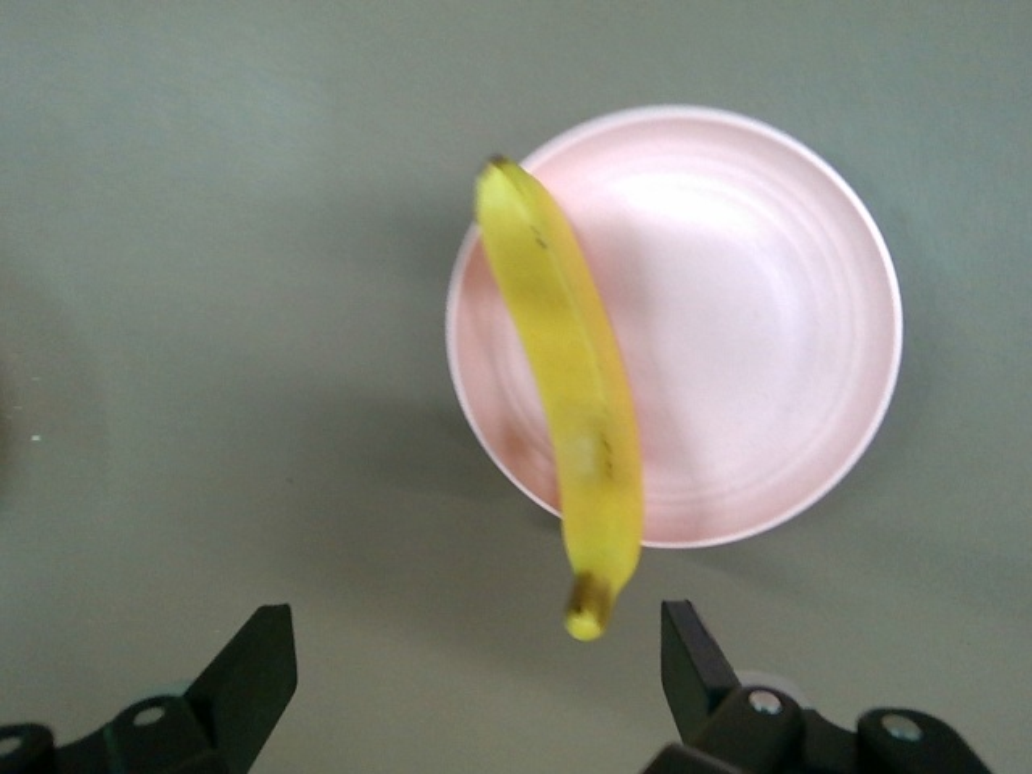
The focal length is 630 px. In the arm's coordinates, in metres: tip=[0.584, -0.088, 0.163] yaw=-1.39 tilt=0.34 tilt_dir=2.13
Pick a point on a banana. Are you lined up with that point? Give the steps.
Banana: pixel (528, 241)
Where the gripper would land: (576, 465)
Offset right in the picture ≈ -0.023 m
Offset up in the picture ≈ 0.095 m
Picture right, in the arm's axes = (cos(yaw), sin(yaw)) = (cos(-1.39), sin(-1.39)) = (0.180, -0.984)
Picture up, in the arm's axes = (-sin(yaw), cos(yaw)) = (0.984, 0.180)
Move = offset right × picture right + offset up × picture up = -0.023 × (0.180, -0.984) + 0.095 × (0.984, 0.180) = (0.089, 0.040) m
Target = tip + move = (0.584, -0.088) + (0.089, 0.040) = (0.673, -0.048) m
Length of the move = √(0.089² + 0.040²) = 0.098 m
Lined up (within 0.02 m)? 0.098 ≥ 0.02, so no
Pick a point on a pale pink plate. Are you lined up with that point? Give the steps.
Pale pink plate: pixel (739, 262)
Where the gripper would land: (576, 465)
Offset right in the picture ≈ 0.062 m
Offset up in the picture ≈ 0.085 m
Picture right, in the arm's axes = (cos(yaw), sin(yaw)) = (cos(-1.39), sin(-1.39)) = (0.180, -0.984)
Picture up, in the arm's axes = (-sin(yaw), cos(yaw)) = (0.984, 0.180)
Move = offset right × picture right + offset up × picture up = 0.062 × (0.180, -0.984) + 0.085 × (0.984, 0.180) = (0.095, -0.046) m
Target = tip + move = (0.584, -0.088) + (0.095, -0.046) = (0.679, -0.134) m
Length of the move = √(0.095² + (-0.046)²) = 0.106 m
Lined up (within 0.02 m)? 0.106 ≥ 0.02, so no
